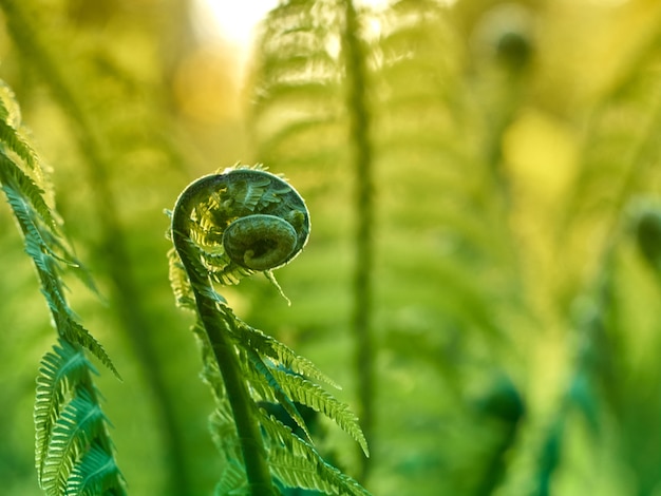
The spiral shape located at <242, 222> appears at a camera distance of 15 in.
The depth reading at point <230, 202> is 16 in.
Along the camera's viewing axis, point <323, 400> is 15 in out.
